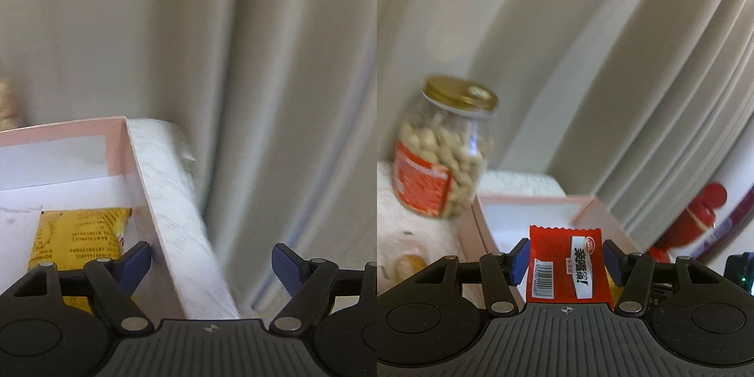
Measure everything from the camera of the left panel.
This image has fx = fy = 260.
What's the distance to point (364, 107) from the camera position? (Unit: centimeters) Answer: 28.9 cm, roughly.
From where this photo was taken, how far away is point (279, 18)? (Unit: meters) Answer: Depth: 0.212 m.
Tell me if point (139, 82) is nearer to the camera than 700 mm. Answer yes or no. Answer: Yes.
